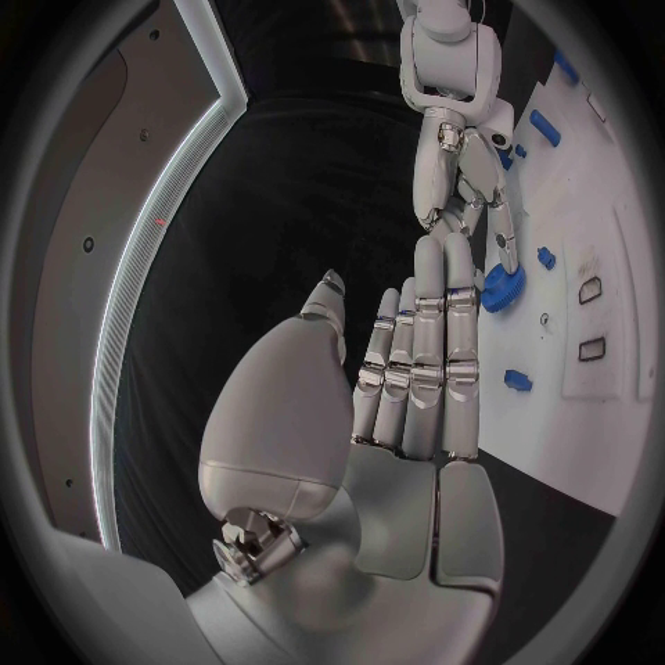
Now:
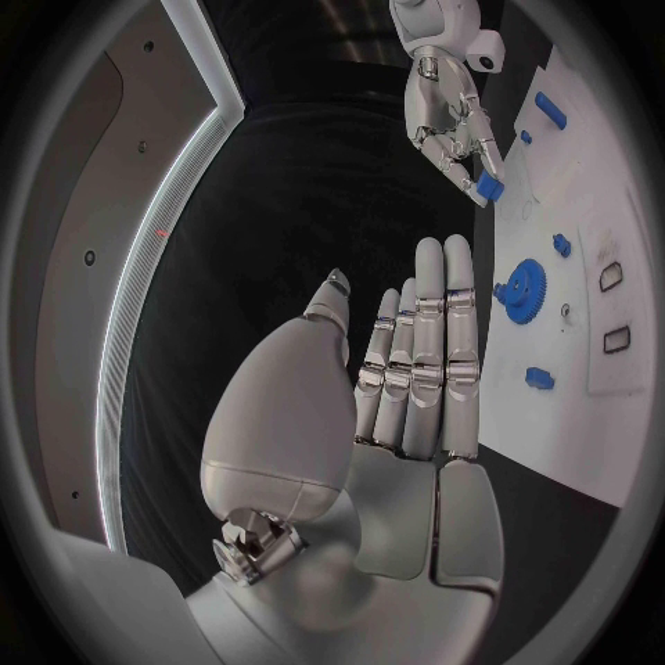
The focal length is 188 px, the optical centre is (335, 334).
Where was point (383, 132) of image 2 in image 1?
[384, 133]
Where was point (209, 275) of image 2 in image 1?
[208, 266]
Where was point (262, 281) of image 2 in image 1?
[260, 275]
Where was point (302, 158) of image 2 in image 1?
[304, 154]
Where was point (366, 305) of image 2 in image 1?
[363, 304]
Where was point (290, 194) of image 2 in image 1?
[290, 190]
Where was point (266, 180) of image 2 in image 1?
[267, 174]
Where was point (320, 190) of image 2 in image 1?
[321, 187]
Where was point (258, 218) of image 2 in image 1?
[258, 211]
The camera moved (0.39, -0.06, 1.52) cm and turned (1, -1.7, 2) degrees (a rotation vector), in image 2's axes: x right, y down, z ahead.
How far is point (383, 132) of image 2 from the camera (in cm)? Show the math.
In image 1: (384, 133)
Lens distortion: too large to triangulate
Depth by eye: about 68.5 cm
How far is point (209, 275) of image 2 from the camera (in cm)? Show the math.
In image 1: (208, 266)
Lens distortion: too large to triangulate
Depth by eye: about 70.5 cm
